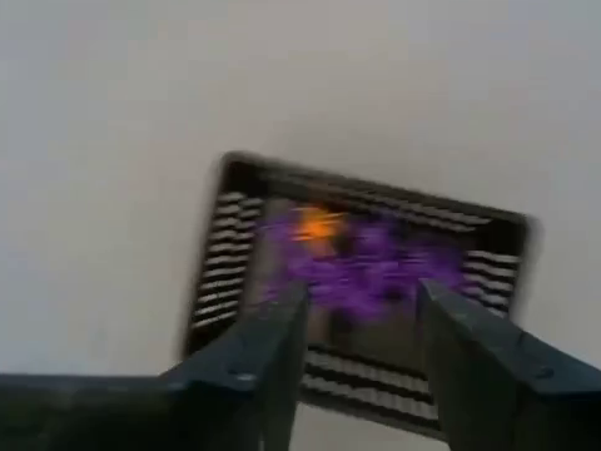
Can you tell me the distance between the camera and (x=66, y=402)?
3.7cm

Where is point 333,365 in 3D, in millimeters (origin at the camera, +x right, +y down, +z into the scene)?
(19, 78, 225)

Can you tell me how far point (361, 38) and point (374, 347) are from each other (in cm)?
18.5

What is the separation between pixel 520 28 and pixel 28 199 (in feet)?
1.083

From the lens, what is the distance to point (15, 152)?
280 mm

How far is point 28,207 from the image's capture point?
277mm

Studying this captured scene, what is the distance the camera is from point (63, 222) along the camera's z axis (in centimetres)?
27.3

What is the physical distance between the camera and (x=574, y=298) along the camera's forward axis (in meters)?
0.223

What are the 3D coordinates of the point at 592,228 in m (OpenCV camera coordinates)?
(0.165, 0.002, 0.222)

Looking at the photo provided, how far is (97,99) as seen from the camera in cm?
27.2

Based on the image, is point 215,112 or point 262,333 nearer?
point 262,333

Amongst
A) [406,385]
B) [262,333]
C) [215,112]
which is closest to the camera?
[262,333]

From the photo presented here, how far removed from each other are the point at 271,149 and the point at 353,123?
0.175 feet

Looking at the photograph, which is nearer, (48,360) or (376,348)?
(376,348)

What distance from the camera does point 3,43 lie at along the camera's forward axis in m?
0.283

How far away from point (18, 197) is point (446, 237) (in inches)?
10.98

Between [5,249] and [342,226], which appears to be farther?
[5,249]

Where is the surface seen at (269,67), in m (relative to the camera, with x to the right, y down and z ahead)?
(-0.019, -0.100, 0.256)

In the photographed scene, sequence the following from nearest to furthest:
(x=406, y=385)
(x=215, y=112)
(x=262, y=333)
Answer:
(x=262, y=333) < (x=406, y=385) < (x=215, y=112)

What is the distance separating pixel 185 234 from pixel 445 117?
17.5 centimetres

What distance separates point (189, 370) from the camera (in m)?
0.061

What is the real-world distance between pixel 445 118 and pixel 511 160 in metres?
0.045

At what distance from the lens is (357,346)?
0.745ft
